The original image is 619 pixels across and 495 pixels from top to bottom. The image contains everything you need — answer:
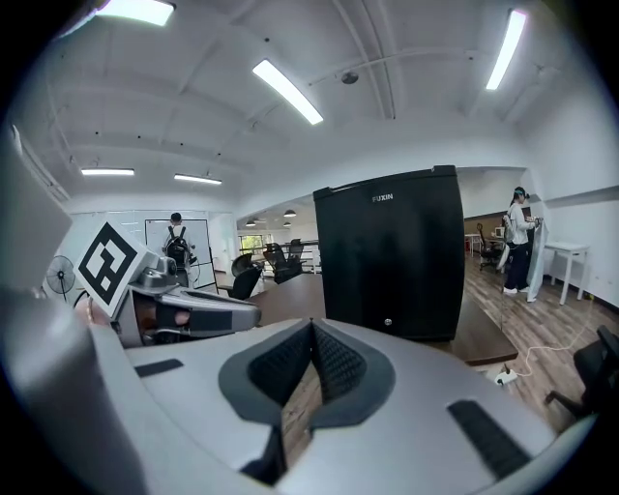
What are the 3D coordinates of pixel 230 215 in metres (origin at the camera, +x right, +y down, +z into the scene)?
(-3.086, -1.197, 5.066)

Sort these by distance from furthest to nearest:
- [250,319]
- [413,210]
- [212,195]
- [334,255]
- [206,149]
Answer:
1. [212,195]
2. [206,149]
3. [334,255]
4. [413,210]
5. [250,319]

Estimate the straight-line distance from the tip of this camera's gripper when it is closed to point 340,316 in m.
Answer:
0.405

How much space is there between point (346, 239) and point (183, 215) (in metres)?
5.449

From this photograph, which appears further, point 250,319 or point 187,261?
point 187,261

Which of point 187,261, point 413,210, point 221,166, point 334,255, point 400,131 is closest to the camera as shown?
point 413,210

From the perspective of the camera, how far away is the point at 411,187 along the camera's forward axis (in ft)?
1.043

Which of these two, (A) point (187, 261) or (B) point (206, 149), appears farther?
(B) point (206, 149)

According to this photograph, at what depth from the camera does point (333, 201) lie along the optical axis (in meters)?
0.431

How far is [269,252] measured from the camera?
2902mm

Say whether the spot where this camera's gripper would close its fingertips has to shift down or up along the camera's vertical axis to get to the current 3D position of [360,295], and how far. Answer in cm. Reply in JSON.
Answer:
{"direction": "down", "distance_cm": 9.4}

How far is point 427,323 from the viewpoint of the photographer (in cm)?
32.1

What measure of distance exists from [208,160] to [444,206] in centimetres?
505.7

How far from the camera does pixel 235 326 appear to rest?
115mm

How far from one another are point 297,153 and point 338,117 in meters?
1.406

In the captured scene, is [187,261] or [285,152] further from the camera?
[285,152]

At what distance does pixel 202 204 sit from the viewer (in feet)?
13.750

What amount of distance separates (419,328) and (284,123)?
3916mm

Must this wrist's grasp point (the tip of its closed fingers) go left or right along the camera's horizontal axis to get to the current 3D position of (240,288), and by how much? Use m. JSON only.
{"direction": "left", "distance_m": 0.592}

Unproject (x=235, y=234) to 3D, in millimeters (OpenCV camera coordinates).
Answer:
(-2939, -468, 5229)

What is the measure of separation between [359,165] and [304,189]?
4.894ft

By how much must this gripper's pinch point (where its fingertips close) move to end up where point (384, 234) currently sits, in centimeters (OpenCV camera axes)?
(20.0, -8.6, 26.0)

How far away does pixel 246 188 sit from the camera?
15.652ft

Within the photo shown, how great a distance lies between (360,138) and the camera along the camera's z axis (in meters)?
2.700

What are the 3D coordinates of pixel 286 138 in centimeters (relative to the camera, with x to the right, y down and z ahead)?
(-64.7, -276.5, 321.7)

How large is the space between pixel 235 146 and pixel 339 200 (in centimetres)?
421.7

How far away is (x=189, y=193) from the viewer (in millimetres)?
3760
